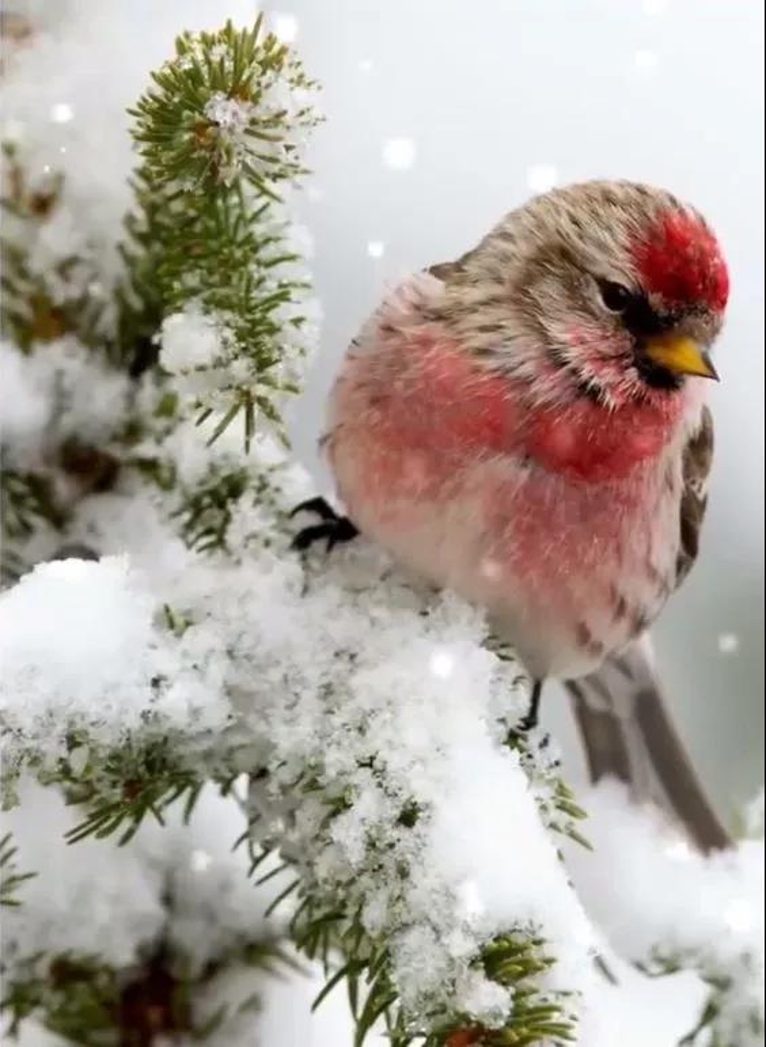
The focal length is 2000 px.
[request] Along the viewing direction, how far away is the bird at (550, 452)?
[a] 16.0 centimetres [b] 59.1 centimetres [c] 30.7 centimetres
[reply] c
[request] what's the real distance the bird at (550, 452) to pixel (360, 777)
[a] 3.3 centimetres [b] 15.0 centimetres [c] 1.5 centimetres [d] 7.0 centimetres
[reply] d
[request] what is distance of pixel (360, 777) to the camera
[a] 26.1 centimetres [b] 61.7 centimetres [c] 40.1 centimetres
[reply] a
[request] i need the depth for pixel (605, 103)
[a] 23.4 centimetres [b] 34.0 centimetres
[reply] b
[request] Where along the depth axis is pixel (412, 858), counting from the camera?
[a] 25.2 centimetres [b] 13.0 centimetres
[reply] a
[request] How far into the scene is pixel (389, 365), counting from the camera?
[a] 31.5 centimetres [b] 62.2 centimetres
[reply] a
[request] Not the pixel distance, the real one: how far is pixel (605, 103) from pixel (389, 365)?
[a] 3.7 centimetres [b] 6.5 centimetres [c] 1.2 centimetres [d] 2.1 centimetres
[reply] b
